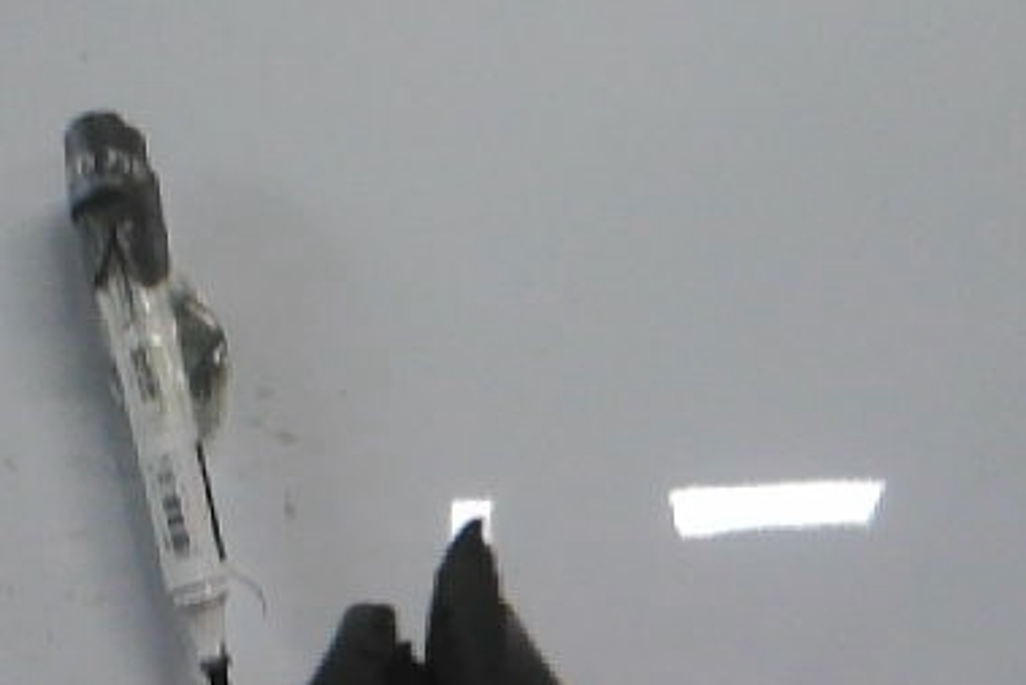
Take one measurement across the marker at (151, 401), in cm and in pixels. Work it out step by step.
True span ≈ 13.0 cm
Opposite edges: (99, 111), (196, 652)
Span in the image = √((196 - 99)² + (652 - 111)²) = 550 px
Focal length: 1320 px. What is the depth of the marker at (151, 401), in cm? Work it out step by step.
Distance from the camera = focal length × true span / span in the image = 1320 × 13.0 / 550 = 31.2 cm
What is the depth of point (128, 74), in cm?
35.0
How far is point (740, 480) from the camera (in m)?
0.339
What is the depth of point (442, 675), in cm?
11.2
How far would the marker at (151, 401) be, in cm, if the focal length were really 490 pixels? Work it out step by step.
Distance from the camera = focal length × true span / span in the image = 490 × 13.0 / 550 = 11.6 cm
